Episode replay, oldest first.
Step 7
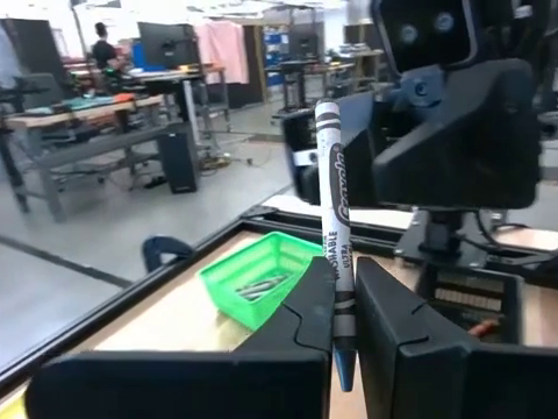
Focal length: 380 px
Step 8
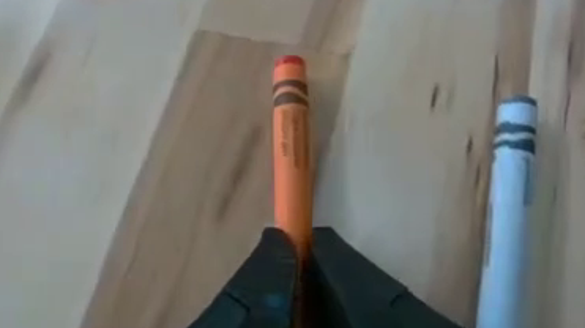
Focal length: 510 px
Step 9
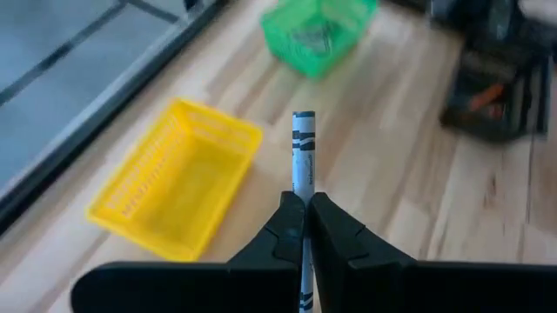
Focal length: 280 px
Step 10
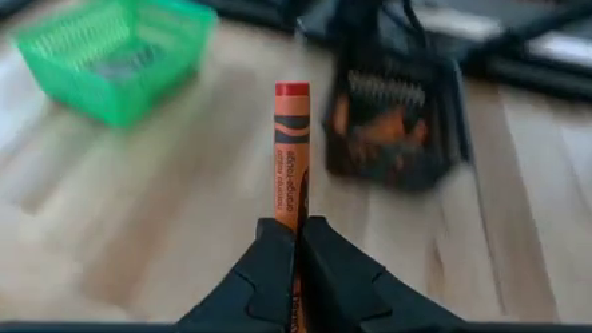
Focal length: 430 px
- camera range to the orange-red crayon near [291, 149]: 0.10 m
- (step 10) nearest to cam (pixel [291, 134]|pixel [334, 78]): Pixel [291, 134]
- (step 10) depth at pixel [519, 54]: 0.53 m
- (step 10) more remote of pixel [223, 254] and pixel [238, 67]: Pixel [238, 67]
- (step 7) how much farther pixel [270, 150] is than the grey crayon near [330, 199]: 4.71 m
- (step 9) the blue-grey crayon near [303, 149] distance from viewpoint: 0.10 m
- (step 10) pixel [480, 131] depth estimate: 0.44 m
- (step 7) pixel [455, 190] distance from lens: 0.13 m
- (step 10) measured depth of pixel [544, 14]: 0.46 m
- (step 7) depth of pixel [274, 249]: 0.59 m
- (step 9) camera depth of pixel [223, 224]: 0.31 m
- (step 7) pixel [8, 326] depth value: 2.00 m
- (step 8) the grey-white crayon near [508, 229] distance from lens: 0.11 m
